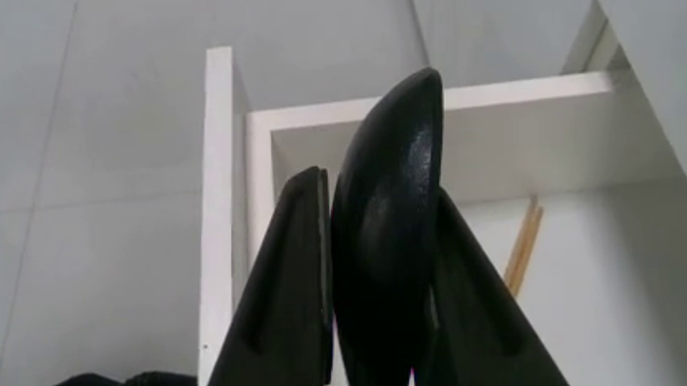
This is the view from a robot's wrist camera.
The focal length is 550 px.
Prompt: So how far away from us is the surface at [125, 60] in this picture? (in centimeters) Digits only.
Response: 117.0

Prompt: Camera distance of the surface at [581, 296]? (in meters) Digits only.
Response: 0.454

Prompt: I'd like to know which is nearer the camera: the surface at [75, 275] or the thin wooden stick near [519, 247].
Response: thin wooden stick near [519, 247]

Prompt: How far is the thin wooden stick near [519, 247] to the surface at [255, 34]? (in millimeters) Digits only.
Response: 864

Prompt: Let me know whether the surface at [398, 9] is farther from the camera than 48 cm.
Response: Yes.

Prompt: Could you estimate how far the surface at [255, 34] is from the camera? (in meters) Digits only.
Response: 1.167

